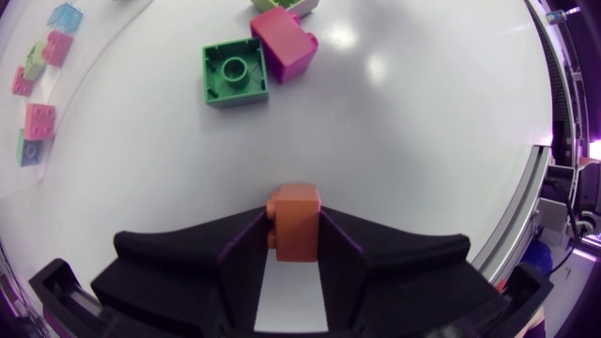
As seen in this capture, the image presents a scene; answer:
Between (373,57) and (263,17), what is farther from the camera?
(373,57)

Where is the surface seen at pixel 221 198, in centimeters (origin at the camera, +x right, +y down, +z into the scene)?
(-4.2, 2.7, 12.1)

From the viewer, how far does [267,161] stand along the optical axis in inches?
4.82

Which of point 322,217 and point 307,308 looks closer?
point 322,217

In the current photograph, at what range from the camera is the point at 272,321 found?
5.07 inches

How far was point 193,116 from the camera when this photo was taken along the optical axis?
0.117 metres

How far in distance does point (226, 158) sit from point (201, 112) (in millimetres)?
32

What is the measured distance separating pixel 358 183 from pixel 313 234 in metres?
0.055

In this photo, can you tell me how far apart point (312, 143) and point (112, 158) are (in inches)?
5.51

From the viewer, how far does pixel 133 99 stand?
11.1 centimetres

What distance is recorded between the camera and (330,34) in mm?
122

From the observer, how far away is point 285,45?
0.299 ft

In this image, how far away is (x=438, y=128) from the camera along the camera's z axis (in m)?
0.134

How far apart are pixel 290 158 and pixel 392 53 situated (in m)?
0.102

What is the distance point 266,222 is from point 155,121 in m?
0.093

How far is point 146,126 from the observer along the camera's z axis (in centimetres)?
11.3

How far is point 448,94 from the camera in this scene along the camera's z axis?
0.134m

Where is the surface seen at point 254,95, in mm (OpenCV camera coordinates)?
(-18, -28, 99)

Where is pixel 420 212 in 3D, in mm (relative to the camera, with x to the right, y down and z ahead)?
(97, 45, 135)

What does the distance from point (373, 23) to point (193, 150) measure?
14.9 cm
